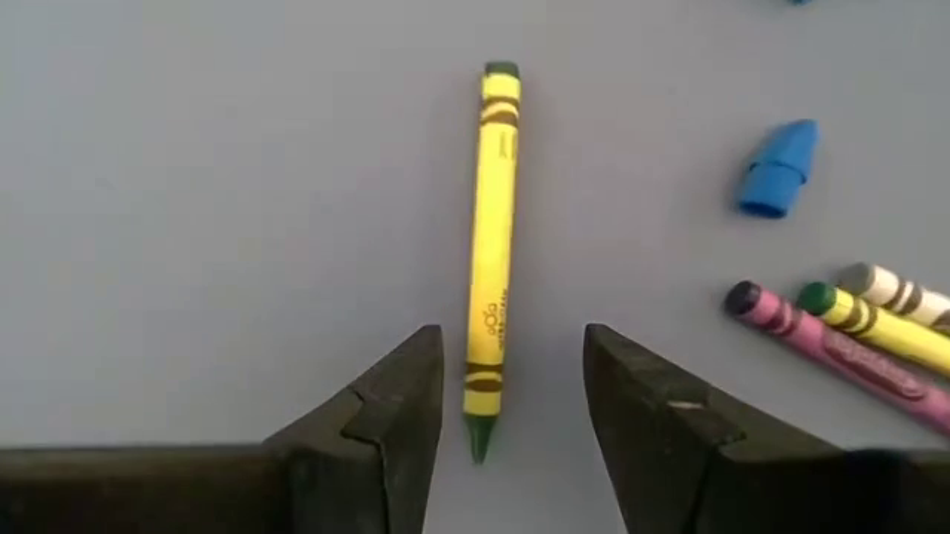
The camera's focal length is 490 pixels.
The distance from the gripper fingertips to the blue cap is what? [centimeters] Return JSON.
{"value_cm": 7.2}

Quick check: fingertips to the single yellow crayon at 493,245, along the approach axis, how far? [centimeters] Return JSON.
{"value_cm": 0.8}

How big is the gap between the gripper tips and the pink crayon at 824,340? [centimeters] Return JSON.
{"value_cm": 7.1}

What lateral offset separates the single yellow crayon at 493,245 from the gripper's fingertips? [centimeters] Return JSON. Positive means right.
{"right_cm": -0.6}

